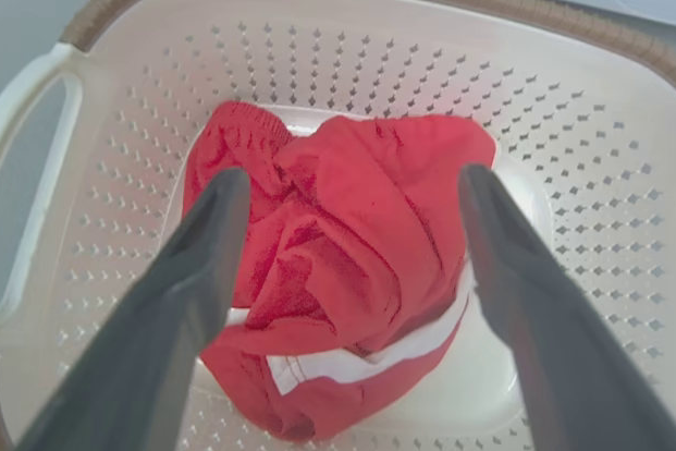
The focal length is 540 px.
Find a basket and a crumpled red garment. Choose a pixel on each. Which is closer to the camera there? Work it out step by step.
Basket: pixel (433, 7), depth ≈ 23.7 cm
Crumpled red garment: pixel (338, 252), depth ≈ 27.0 cm
Depths: 23.7 < 27.0
Answer: basket
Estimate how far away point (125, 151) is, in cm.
26.9
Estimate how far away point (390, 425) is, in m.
0.318
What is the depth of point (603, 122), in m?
0.276
